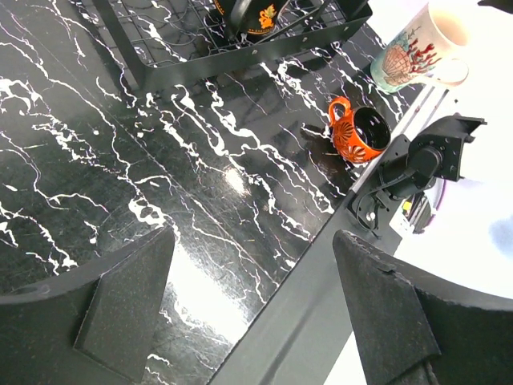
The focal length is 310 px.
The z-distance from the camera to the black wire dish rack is 43 centimeters.
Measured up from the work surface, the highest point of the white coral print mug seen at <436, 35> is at 14 centimeters.
